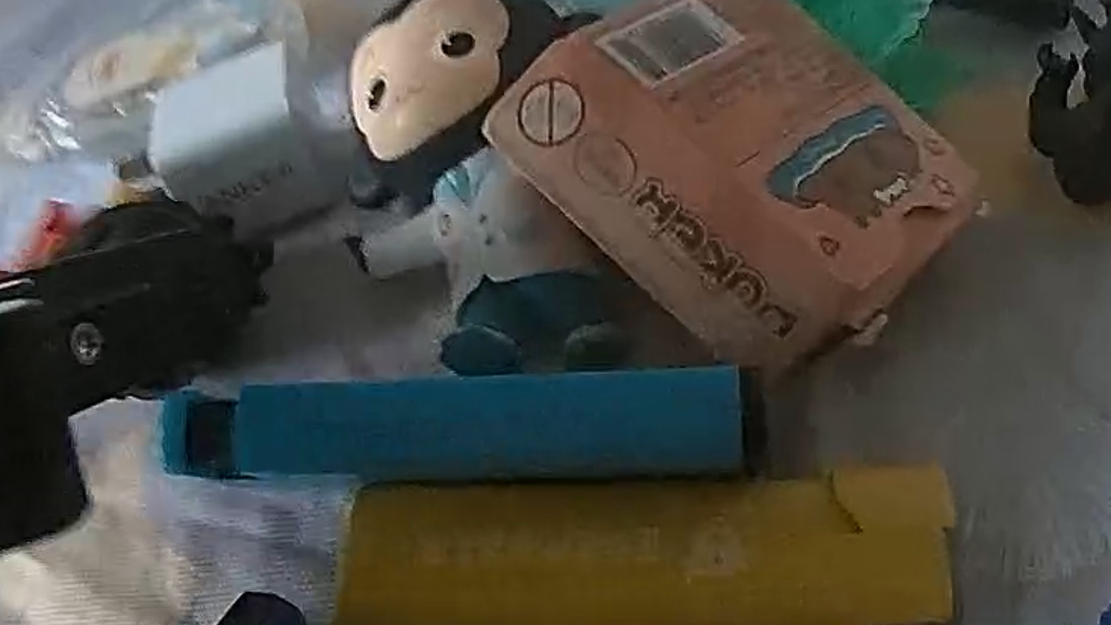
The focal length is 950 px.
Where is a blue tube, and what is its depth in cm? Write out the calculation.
Location: (460, 430)
Edges: (457, 378), (459, 484)
Size in the image = sqrt((459 - 457)^2 + (484 - 378)^2) = 106 px
Actual size ≈ 1.3 cm
Depth = focal length * actual size / size in the image = 950 * 1.3 / 106 = 11.7 cm
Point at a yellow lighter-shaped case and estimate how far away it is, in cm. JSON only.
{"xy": [641, 569], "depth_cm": 11.3}
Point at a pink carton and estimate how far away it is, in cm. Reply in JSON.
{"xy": [730, 155], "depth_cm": 12.8}
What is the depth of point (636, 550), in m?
0.11
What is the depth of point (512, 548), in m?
0.12
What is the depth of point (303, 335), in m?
0.16
